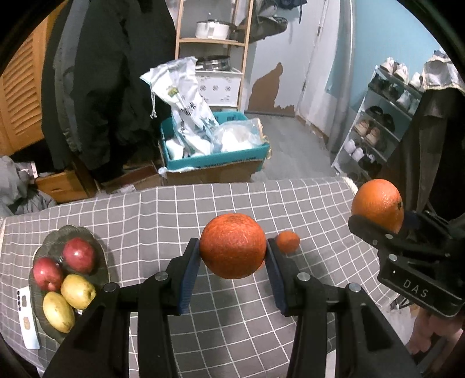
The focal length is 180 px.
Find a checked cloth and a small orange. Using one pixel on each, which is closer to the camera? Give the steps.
Checked cloth: pixel (232, 335), depth ≈ 21.7 cm
Small orange: pixel (287, 242), depth ≈ 31.7 cm
Depths: 21.7 < 31.7
Closer: checked cloth
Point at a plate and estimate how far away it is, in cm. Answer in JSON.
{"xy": [100, 253], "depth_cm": 24.0}
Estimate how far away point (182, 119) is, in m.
0.509
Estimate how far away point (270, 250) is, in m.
0.099
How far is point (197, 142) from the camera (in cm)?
55.8
